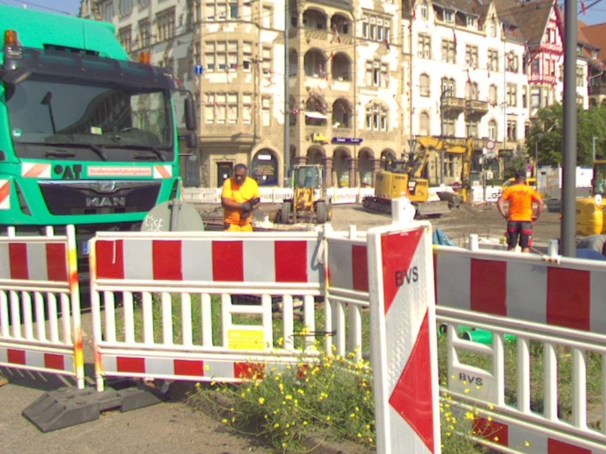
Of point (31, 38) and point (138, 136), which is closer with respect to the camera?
point (138, 136)

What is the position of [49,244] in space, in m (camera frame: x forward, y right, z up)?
(4.68, -1.69, -0.11)

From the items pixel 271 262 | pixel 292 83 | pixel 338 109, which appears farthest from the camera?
pixel 338 109

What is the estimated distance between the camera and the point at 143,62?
26.7ft

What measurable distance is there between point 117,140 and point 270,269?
7.14 m

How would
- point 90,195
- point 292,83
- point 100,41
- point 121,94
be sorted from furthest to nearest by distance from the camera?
point 292,83
point 121,94
point 100,41
point 90,195

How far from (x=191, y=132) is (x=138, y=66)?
1009 mm

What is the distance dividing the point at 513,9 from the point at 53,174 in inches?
207

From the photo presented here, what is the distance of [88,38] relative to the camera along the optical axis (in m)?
7.86

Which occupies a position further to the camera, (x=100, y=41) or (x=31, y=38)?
(x=100, y=41)

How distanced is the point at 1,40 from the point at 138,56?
1.52 m

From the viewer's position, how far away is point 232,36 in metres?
47.9

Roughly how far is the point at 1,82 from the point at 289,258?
669cm

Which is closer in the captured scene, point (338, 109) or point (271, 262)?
point (271, 262)

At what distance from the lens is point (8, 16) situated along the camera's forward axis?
7447 millimetres

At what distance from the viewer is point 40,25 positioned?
760 centimetres

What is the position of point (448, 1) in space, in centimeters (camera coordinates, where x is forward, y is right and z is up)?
(351, 77, 116)

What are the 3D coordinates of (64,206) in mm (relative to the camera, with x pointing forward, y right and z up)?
(4526, -1551, 137)

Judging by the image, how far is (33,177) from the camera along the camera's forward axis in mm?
6865

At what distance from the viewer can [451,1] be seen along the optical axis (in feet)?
11.5

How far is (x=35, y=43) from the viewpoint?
7150 mm

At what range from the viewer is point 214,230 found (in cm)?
422

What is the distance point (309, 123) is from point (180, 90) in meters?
45.6
